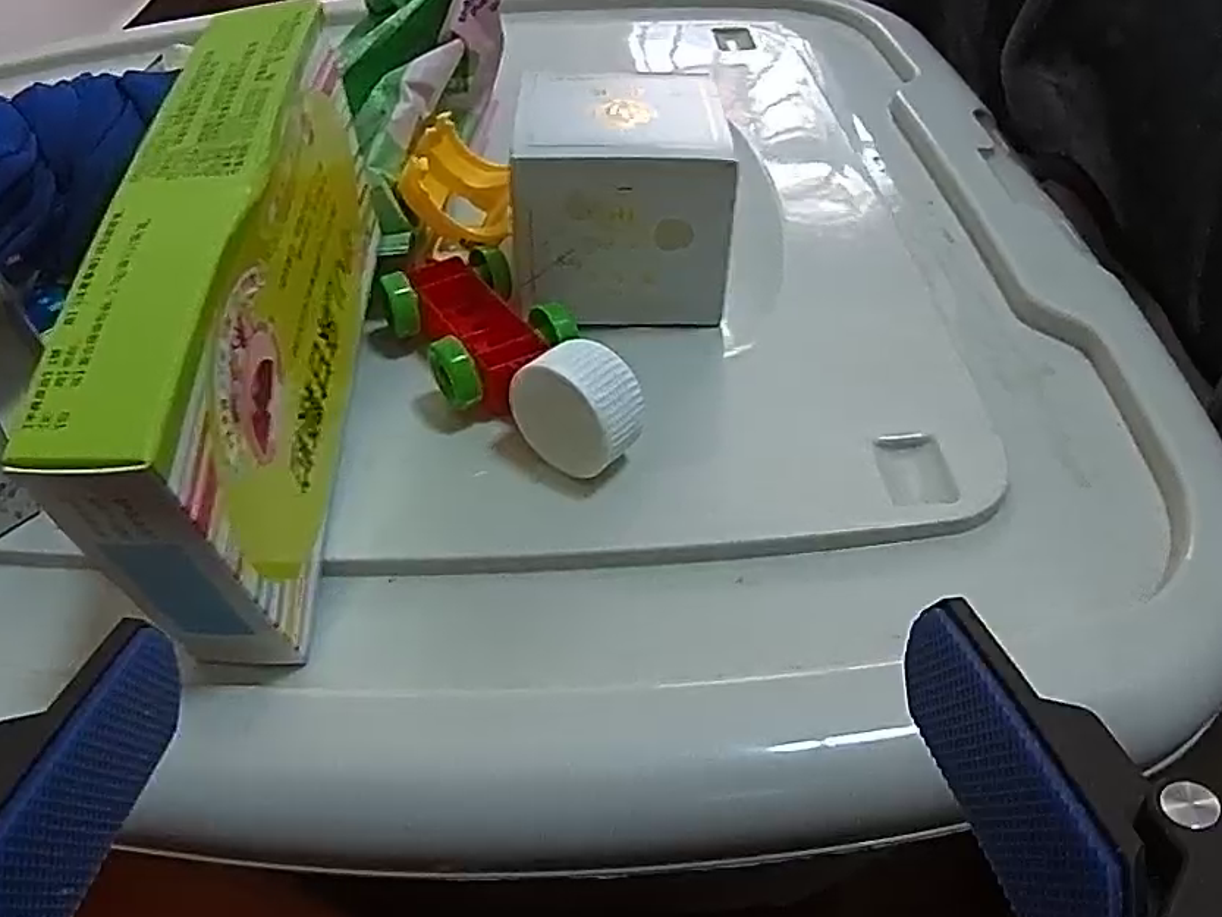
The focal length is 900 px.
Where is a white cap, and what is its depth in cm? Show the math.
Position in the image: (580, 408)
Opposite edges: (540, 355), (619, 461)
Span in pixels = √((619 − 540)² + (461 − 355)²) = 132 px
Real span ≈ 3.2 cm
Depth = focal length × real span / span in pixels = 900 × 3.2 / 132 = 21.8 cm
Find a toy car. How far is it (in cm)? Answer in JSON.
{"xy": [480, 324], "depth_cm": 25.7}
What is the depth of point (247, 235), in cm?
16.8
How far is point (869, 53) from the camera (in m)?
0.430
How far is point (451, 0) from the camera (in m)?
0.319
